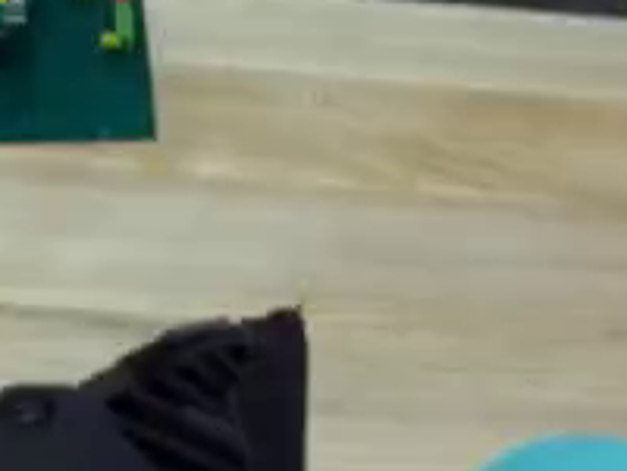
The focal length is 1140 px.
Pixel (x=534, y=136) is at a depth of 58 cm.
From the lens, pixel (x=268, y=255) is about 49 cm away.
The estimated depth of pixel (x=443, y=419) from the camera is 43 cm.
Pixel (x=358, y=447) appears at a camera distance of 42 cm.
